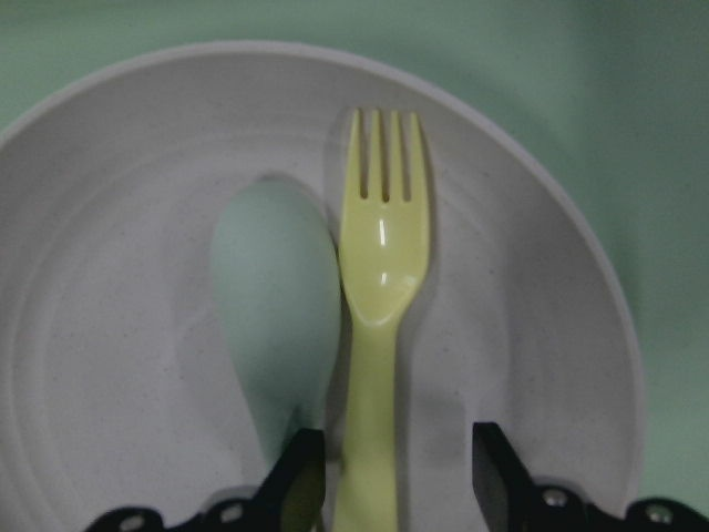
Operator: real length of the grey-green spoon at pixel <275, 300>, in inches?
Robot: approximately 3.0 in
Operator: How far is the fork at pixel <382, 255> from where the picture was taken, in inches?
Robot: approximately 5.8 in
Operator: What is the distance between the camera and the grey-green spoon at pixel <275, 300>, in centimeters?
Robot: approximately 14.4 cm
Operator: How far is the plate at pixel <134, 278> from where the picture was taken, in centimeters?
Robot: approximately 15.7 cm
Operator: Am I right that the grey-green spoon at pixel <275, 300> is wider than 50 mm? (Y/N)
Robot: N
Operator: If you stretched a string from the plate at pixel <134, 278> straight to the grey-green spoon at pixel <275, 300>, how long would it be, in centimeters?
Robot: approximately 4.7 cm
